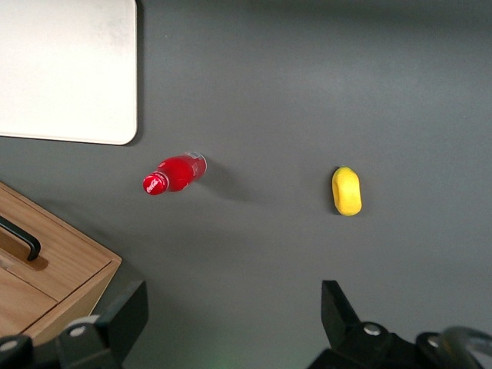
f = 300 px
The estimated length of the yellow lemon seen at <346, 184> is 3 inches.
